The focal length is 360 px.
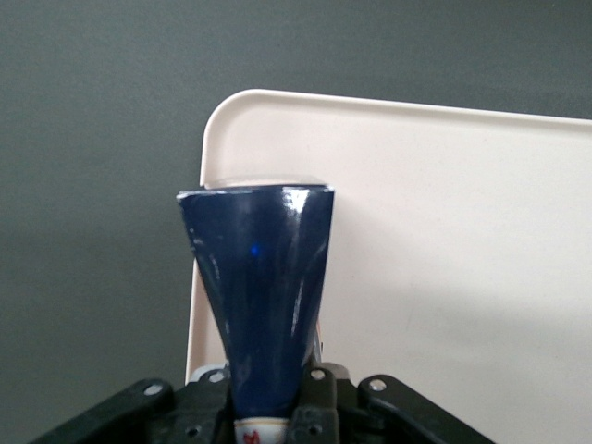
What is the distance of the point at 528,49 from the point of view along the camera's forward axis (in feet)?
0.725

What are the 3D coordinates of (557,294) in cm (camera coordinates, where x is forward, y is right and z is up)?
(22.7, 16.5, -4.3)

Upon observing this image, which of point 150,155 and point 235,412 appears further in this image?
point 150,155

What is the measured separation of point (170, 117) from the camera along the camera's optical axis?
0.769 ft

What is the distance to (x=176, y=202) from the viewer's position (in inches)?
9.36

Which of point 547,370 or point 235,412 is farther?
point 547,370

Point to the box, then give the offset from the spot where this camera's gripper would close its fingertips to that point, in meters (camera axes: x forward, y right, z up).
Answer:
(264,306), offset (-0.064, 0.003, 0.030)

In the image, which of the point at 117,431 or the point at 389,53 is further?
the point at 389,53

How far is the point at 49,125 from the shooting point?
23.8 centimetres

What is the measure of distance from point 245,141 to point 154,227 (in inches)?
3.29

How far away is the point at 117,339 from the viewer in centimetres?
24.5

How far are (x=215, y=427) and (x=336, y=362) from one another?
0.526 feet

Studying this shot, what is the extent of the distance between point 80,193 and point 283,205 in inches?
7.88

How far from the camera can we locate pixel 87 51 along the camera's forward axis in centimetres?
23.4

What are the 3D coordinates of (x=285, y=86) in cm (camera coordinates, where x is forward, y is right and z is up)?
(23.0, -0.9, 9.0)

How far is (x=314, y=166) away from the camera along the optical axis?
23.0 centimetres

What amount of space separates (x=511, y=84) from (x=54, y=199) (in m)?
0.307

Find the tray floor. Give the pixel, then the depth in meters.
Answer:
(445, 230), 0.228 meters

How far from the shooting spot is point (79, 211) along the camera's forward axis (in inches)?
9.49
